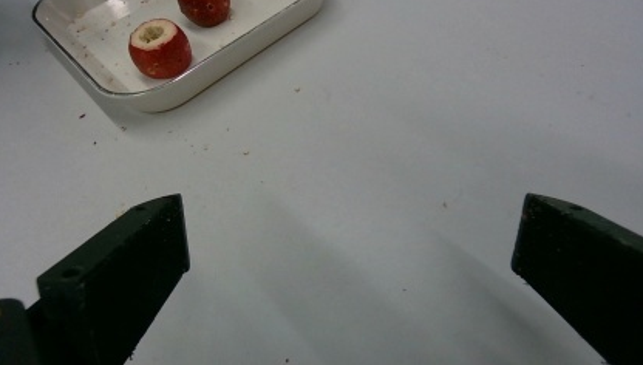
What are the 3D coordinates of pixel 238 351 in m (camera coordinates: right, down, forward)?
(-0.027, 0.054, 0.107)

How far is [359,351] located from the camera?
104 mm

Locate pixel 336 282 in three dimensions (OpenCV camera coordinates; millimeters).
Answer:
(5, 34, 116)

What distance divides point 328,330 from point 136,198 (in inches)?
3.87

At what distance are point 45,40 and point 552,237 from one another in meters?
0.298

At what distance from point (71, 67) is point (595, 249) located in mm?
261

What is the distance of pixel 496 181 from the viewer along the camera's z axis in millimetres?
131

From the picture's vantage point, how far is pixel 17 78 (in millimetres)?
201

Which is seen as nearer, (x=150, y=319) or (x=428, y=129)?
(x=150, y=319)

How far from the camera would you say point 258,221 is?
132 mm

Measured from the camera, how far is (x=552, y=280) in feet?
0.249

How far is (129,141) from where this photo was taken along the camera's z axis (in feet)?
0.536

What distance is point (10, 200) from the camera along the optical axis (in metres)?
0.151

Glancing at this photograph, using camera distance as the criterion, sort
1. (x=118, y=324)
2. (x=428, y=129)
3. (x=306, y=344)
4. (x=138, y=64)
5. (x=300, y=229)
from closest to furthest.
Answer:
(x=118, y=324) < (x=306, y=344) < (x=300, y=229) < (x=428, y=129) < (x=138, y=64)

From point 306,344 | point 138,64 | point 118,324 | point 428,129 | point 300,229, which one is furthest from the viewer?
point 138,64

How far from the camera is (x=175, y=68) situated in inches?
6.92

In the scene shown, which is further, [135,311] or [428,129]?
[428,129]

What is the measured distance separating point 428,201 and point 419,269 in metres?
0.028

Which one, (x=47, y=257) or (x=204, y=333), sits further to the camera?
(x=47, y=257)

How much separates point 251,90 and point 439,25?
0.111 meters

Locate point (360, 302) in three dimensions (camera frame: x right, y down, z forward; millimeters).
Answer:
(13, 40, 112)

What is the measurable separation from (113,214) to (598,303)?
0.529 feet

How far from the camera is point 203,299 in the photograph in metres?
0.118
